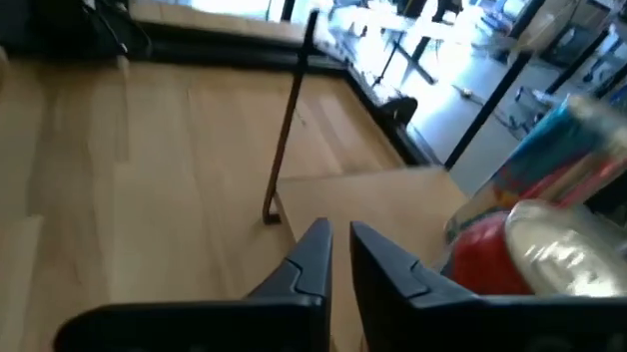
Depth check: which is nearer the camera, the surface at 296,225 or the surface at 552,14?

the surface at 296,225

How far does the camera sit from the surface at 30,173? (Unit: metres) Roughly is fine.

0.25 m

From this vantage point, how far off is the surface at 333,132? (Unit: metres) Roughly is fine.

0.42 m

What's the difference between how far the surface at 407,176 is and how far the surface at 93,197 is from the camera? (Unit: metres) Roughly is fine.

0.07 m

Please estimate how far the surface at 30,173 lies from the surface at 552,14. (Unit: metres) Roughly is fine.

5.54 m

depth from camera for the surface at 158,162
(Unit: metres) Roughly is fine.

0.30 m

